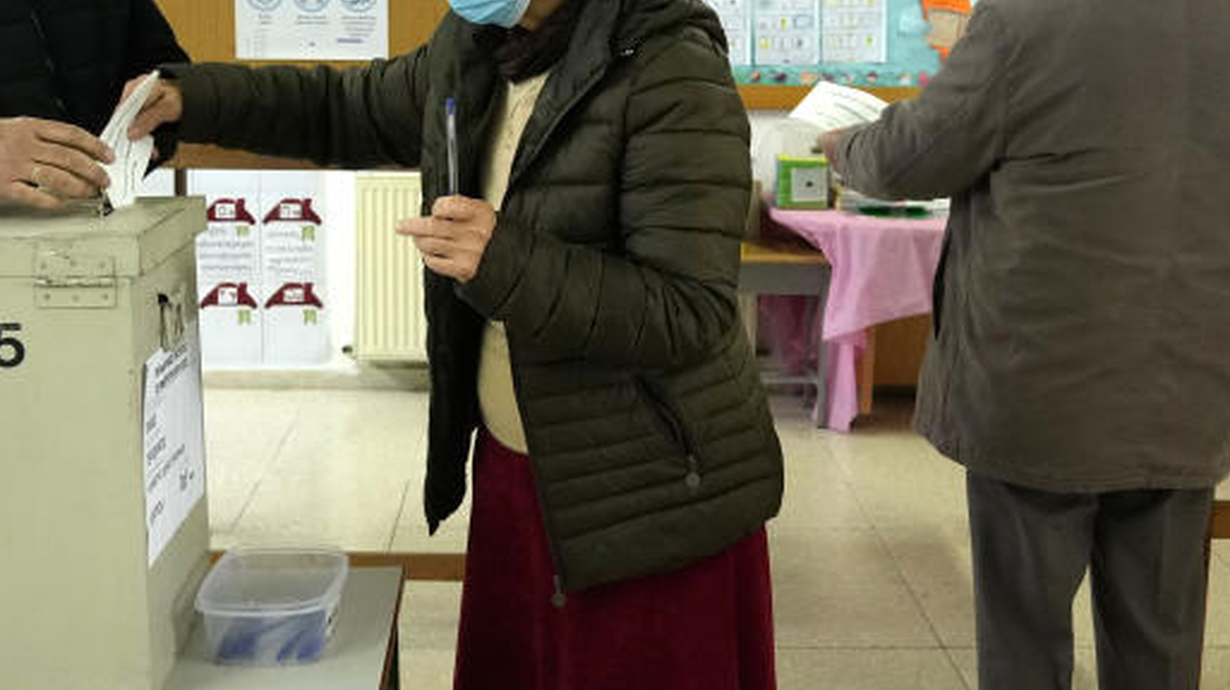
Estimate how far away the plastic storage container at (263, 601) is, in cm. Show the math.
Opposite edges: (194, 604), (340, 604)
Actual size ≈ 14.7 cm
Apparent size = 340 - 194 = 146 px
Focal length ≈ 1570 px
Distance = focal length × actual size / apparent size = 1570 × 14.7 / 146 = 158.1 cm
